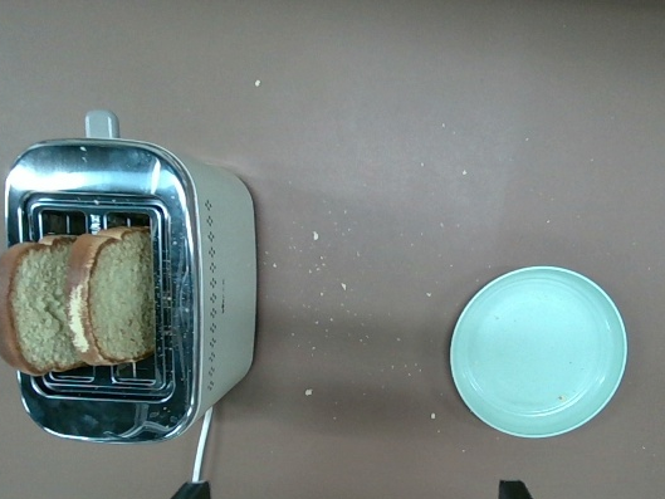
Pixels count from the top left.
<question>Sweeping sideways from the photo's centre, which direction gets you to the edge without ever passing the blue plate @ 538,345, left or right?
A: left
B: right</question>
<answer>A</answer>
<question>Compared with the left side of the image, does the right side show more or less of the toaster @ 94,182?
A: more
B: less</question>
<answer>B</answer>
